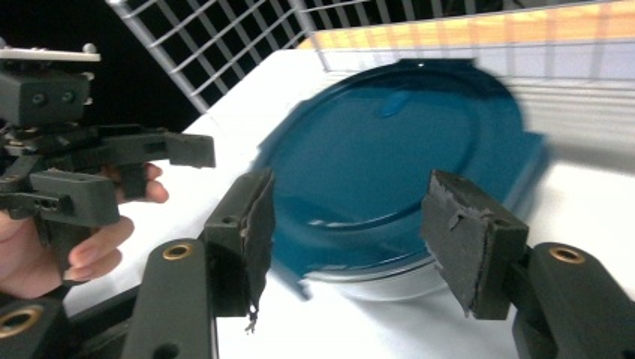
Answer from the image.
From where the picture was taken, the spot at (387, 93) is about 20 cm away.
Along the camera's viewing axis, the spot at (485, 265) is 7 cm out.
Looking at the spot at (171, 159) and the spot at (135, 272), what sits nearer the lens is the spot at (171, 159).
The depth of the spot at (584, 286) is 6 cm.
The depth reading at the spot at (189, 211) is 36 cm.
